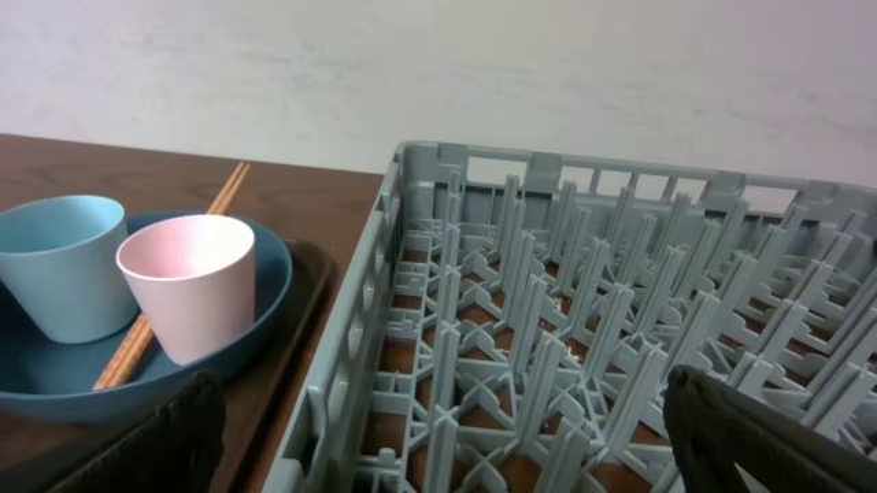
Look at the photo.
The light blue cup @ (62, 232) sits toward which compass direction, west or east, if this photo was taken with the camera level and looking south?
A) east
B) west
A)

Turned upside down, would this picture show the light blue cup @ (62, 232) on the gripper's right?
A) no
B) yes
B)

